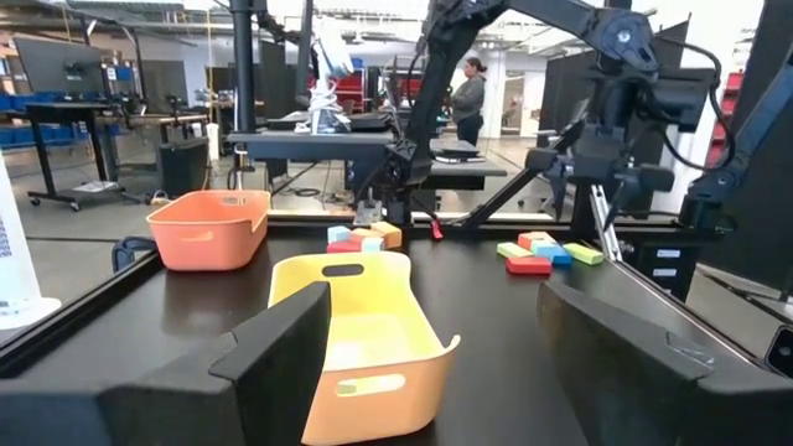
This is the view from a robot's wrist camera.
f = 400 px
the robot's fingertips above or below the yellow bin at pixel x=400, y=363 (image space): above
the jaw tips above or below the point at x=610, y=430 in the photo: above
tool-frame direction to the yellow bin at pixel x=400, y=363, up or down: down
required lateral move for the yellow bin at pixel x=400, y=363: left
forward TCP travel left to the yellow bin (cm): 12.3
